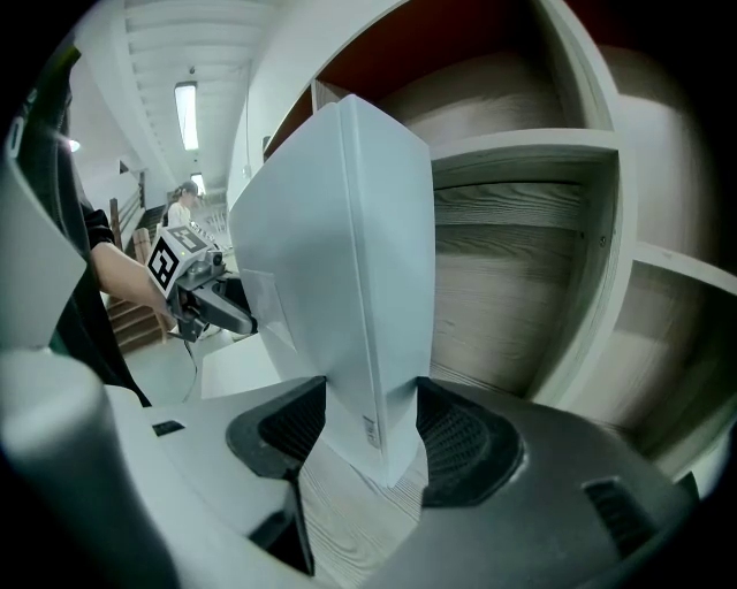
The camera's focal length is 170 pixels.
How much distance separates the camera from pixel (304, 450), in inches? About 2.6 in.
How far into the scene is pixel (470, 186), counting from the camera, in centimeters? Somewhere near 19.0 cm.
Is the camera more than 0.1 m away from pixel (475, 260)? yes
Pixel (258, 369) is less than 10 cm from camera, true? no
